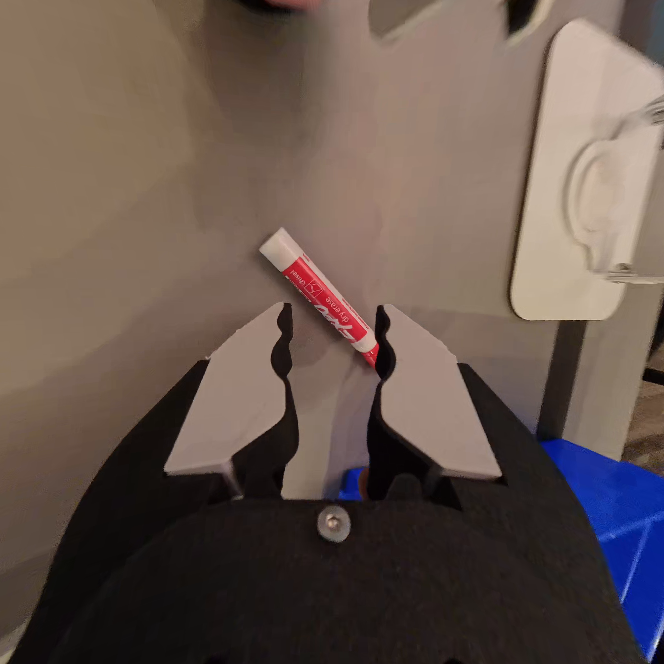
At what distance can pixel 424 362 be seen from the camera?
0.300 ft

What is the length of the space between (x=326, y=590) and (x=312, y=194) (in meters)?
0.176

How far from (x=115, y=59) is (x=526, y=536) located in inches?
8.78

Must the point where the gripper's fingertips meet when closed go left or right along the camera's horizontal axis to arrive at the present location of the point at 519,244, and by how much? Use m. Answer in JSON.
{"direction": "right", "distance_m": 0.154}

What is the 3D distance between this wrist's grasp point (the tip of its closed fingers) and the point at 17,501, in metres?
0.191

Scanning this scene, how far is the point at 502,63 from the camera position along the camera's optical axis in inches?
7.80

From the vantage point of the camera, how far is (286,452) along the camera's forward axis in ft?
0.240

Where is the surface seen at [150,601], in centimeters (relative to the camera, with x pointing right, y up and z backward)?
(-2.6, -3.9, -4.0)

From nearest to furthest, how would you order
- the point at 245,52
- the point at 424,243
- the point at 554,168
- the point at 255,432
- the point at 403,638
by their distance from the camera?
the point at 403,638 → the point at 255,432 → the point at 245,52 → the point at 424,243 → the point at 554,168

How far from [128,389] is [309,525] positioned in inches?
5.91

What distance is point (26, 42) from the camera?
0.116m

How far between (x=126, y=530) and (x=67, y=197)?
15.2 centimetres

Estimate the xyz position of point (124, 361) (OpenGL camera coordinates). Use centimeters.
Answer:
(-11.2, -1.6, -15.0)

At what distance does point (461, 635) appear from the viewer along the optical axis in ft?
0.126

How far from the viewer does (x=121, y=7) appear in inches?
4.89

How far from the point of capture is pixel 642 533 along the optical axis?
252 millimetres

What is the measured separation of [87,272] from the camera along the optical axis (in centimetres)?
13.7

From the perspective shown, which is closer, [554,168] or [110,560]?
[110,560]

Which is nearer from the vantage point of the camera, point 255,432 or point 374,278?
point 255,432

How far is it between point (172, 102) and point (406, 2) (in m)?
0.118

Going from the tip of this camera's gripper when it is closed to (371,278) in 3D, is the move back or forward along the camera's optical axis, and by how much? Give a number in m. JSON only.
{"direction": "forward", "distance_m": 0.051}

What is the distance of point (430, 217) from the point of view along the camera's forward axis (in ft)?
0.658

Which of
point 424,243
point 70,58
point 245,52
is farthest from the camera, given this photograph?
point 424,243

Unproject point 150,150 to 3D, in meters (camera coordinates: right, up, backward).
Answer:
(-0.089, 0.089, -0.137)

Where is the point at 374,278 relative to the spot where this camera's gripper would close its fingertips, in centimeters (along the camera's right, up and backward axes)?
(2.9, 2.6, -5.1)

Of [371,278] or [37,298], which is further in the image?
[371,278]

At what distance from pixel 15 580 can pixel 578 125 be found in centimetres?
48.8
